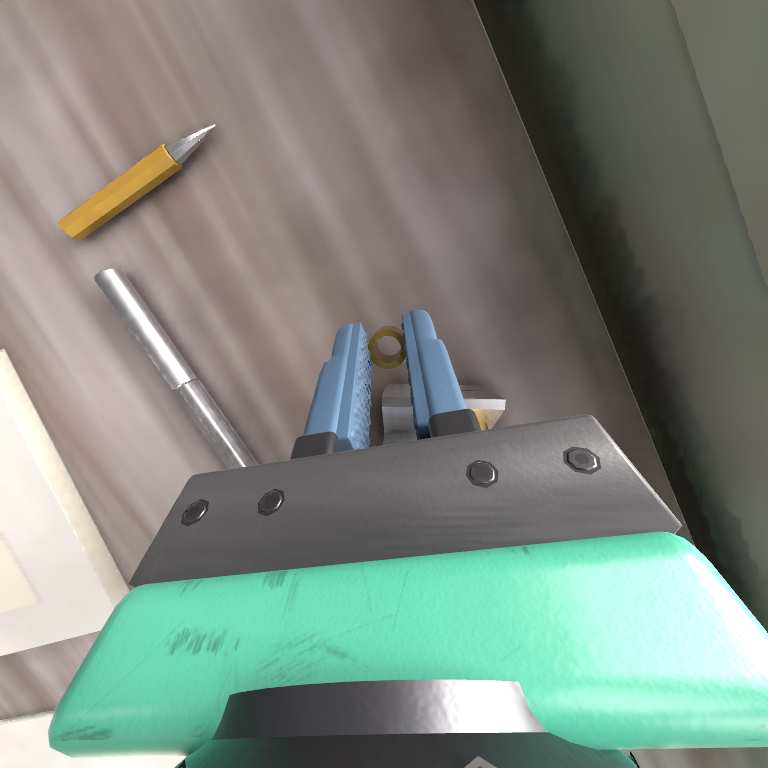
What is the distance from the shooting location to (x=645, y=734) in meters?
0.024

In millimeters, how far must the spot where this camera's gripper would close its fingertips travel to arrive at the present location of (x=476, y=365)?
83

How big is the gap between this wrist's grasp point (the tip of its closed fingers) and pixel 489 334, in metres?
0.086

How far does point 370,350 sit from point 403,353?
13 mm

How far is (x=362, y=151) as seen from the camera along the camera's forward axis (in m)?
0.164

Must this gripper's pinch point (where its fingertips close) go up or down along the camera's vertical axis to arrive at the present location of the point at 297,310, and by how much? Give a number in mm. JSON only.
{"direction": "up", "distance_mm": 26}

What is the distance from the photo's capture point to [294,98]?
0.532ft

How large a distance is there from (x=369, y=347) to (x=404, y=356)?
0.015 metres

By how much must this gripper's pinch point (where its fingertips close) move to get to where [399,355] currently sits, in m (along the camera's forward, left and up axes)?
(-0.001, -0.006, -0.008)

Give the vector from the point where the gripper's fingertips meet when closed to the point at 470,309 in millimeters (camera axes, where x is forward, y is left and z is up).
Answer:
(55, -51, 25)

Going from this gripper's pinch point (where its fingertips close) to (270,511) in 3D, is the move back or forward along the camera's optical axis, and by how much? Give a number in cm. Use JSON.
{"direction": "back", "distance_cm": 7.2}

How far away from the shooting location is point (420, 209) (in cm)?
16.7

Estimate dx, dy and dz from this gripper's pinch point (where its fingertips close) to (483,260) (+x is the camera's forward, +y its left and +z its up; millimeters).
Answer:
(50, -58, 53)

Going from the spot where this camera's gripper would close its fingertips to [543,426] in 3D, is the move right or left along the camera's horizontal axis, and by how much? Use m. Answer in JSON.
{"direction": "right", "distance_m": 0.026}

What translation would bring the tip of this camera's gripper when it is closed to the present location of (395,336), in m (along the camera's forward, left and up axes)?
(-0.005, -0.004, -0.001)

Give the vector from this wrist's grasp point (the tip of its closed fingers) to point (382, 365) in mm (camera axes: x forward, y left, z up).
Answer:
(-1, 1, -12)

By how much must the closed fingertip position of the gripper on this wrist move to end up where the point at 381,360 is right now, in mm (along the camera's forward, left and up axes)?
(0, 2, -10)

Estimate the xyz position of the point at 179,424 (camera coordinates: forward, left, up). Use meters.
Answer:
(0.198, 0.140, -0.028)

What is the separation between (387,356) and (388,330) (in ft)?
0.061

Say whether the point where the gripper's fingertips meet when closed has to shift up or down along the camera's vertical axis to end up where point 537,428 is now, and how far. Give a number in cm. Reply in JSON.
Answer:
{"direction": "down", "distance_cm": 2.7}
